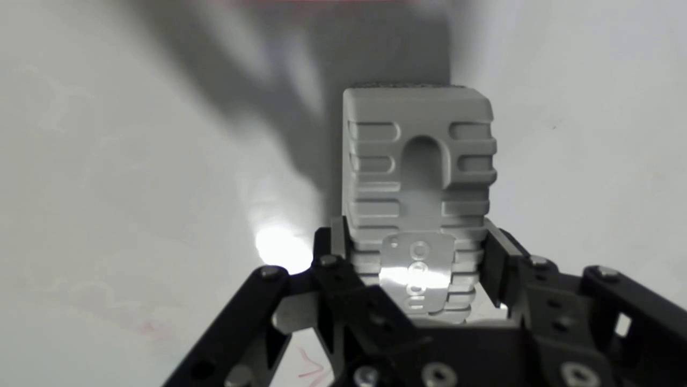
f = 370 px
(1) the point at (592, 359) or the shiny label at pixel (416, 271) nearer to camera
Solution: It's the point at (592, 359).
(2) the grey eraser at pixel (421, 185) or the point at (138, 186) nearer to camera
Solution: It's the grey eraser at pixel (421, 185).
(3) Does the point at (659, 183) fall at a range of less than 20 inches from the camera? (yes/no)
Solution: yes
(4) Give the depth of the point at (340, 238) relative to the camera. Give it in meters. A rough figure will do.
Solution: That's 0.14 meters.
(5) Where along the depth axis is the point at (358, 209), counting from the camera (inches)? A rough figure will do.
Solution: The point at (358, 209) sits about 5 inches away.
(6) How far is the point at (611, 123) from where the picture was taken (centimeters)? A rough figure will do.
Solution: It's about 21 centimeters away.
